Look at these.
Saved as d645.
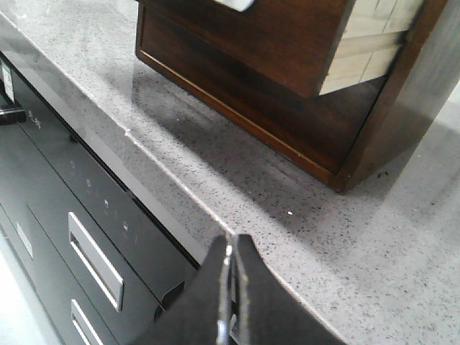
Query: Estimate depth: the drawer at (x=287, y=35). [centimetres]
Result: I'd say 21.2 cm.
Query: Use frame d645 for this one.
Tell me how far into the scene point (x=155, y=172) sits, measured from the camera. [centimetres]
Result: The camera is 32.6 cm from point (x=155, y=172).
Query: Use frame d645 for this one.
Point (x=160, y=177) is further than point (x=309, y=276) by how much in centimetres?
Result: About 7.3 cm further away.
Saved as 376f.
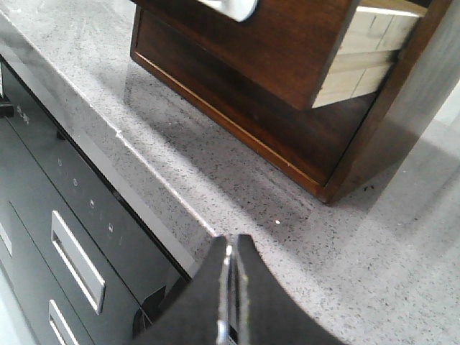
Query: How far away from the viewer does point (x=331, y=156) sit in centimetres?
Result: Point (x=331, y=156) sits about 32.6 cm away.
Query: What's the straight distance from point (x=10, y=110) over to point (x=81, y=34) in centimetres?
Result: Estimated: 20.0 cm.
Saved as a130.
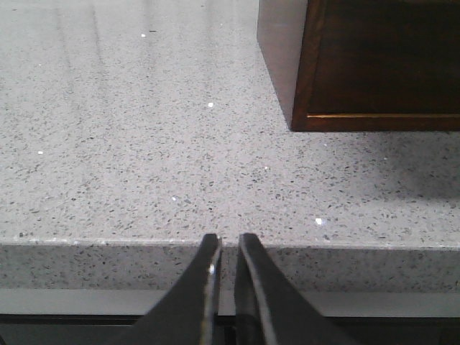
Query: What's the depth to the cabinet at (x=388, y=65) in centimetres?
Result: Its depth is about 25.6 cm.
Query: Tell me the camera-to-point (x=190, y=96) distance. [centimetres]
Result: The camera is 33.6 cm from point (x=190, y=96).
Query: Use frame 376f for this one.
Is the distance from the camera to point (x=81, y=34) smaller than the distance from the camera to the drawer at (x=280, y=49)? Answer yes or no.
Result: No.
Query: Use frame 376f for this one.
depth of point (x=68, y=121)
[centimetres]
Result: It's 42.6 cm away.
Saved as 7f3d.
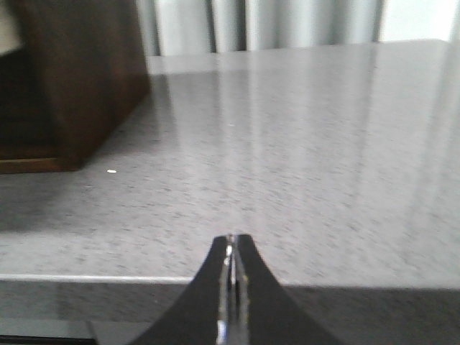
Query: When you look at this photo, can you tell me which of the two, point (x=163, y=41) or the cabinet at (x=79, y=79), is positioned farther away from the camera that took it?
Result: Point (x=163, y=41) is more distant.
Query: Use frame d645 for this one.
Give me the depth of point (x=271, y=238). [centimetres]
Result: Its depth is about 27.0 cm.
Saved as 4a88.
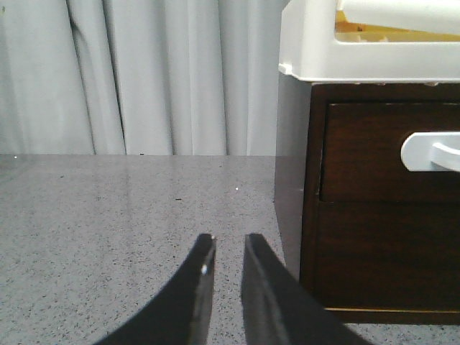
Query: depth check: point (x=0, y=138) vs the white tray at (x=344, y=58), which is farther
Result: Looks like point (x=0, y=138).
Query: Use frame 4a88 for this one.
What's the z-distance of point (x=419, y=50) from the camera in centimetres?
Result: 25.0 cm or so.
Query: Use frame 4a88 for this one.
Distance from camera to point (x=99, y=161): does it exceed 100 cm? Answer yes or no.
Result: No.
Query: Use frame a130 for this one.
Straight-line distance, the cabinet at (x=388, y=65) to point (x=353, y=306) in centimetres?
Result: 16.6 cm or so.
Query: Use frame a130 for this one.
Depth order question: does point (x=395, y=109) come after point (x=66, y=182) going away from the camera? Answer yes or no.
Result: Yes.
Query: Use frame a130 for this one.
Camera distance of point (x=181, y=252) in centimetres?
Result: It's roughly 19.1 cm from the lens.
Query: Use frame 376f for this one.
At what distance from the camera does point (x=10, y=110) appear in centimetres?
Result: Estimated at 60.9 cm.
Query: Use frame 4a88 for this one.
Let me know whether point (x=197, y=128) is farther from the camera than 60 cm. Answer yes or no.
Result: Yes.
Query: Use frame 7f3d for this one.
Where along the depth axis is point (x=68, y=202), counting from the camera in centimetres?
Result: 28.9 cm or so.
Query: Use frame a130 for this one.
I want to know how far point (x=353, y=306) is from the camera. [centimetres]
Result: Looks like 19.9 cm.
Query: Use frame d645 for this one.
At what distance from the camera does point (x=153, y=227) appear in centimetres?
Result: Estimated at 37.0 cm.
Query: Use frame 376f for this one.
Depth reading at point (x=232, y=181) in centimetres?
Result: Somewhere near 33.2 cm.
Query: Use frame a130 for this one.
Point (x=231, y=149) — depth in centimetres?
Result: 26.2 cm.
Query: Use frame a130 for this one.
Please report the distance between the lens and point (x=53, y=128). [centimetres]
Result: Maybe 28.4 cm.
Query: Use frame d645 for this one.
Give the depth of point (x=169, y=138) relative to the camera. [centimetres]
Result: 35.5 cm, roughly.
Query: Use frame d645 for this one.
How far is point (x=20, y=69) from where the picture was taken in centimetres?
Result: Depth: 53.3 cm.
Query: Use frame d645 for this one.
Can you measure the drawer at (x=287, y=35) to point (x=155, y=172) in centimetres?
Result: That's roughly 17.6 cm.
